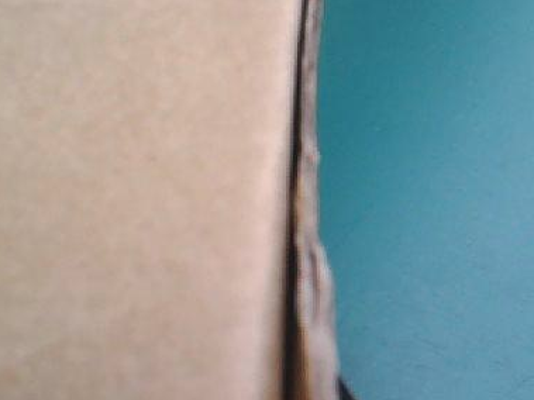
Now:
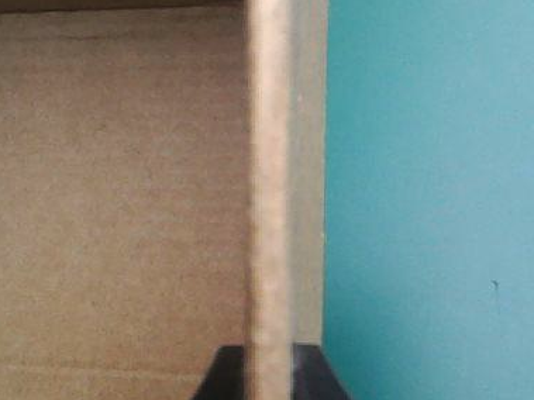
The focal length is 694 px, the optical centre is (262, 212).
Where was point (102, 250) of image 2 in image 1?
out of view
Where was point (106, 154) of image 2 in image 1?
out of view
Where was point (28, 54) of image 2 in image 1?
out of view
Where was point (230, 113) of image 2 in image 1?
out of view
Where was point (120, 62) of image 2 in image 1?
out of view
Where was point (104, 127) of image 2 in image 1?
out of view
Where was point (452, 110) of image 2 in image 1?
out of view
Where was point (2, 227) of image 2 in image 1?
out of view
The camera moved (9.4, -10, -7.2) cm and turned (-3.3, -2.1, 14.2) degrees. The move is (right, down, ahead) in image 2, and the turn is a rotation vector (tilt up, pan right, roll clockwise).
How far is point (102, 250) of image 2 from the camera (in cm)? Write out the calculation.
In image 1: out of view, so can't triangulate
Depth by eye ≈ 17.0 cm
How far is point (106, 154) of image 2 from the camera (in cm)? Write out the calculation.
In image 1: out of view, so can't triangulate
Depth by eye ≈ 16.8 cm
